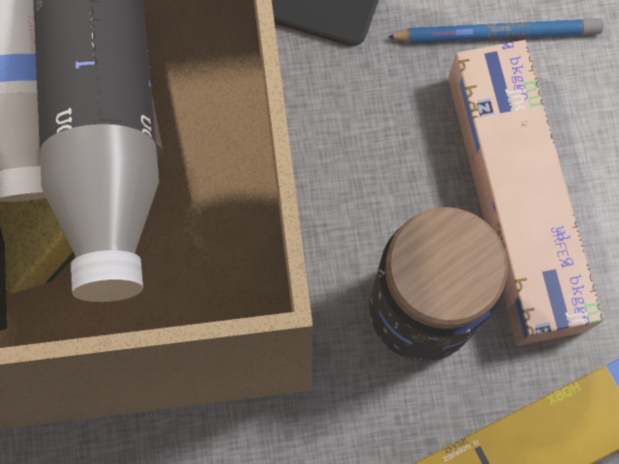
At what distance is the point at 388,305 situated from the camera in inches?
20.52

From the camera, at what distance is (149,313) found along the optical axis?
2.011 ft

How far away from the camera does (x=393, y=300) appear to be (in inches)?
20.31

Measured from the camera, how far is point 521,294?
1.900 ft

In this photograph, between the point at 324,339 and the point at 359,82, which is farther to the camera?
the point at 359,82

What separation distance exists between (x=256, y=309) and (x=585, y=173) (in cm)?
22.7

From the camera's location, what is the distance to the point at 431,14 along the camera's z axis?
0.670m

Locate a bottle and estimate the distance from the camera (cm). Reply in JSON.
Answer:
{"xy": [97, 136], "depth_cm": 43.2}

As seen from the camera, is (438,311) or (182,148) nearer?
(438,311)

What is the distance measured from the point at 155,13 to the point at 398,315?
28.4 centimetres

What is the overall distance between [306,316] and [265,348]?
0.147 feet

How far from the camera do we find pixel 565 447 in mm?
557

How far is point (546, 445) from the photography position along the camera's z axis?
0.557 metres

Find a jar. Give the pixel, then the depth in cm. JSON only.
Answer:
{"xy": [437, 283], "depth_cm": 50.1}

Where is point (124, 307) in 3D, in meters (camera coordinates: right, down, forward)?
(-0.114, 0.047, 0.614)

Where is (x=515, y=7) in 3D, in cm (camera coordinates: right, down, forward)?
(13.8, -15.1, 67.2)

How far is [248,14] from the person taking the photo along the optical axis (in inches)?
26.27

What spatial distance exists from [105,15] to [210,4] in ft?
0.728
